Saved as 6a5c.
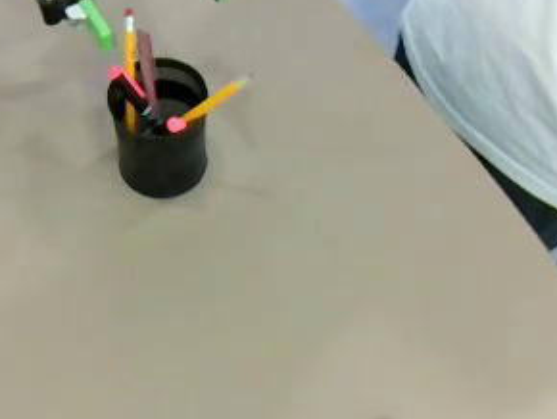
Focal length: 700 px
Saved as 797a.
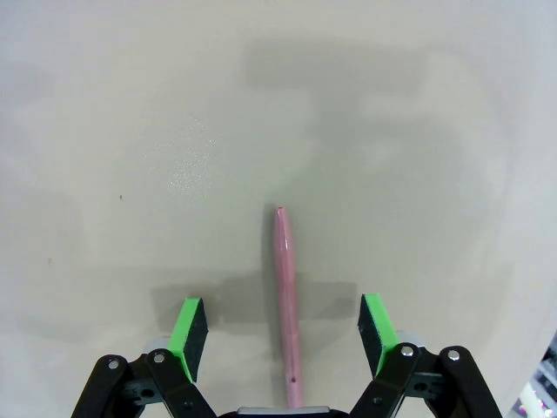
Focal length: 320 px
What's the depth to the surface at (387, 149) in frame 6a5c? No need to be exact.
67 cm, roughly.
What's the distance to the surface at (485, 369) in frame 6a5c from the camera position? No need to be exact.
Looks like 57 cm.
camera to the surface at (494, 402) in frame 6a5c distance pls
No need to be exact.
It's 56 cm away.
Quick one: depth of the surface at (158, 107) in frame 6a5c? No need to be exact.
That's 56 cm.
